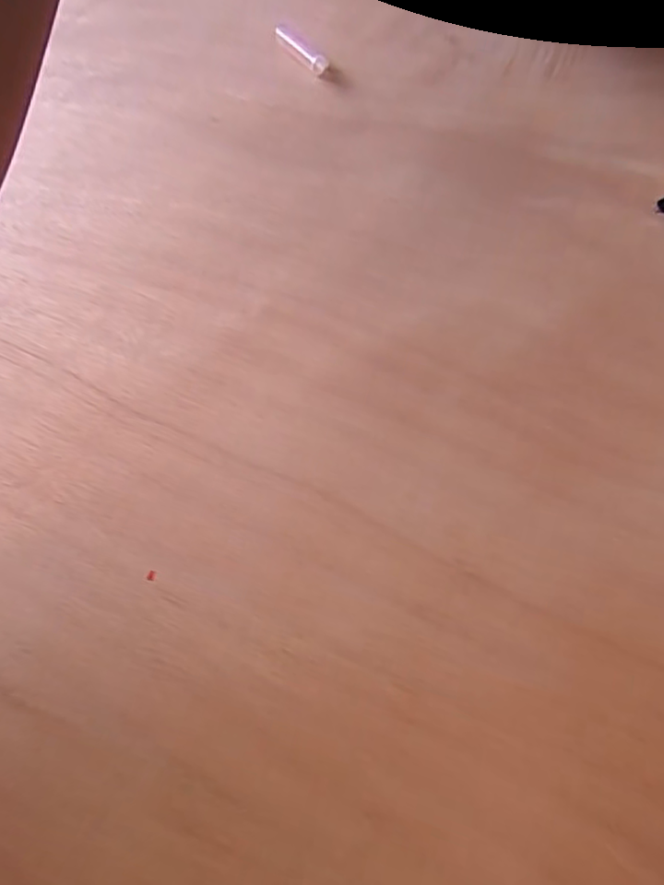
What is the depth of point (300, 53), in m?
0.384
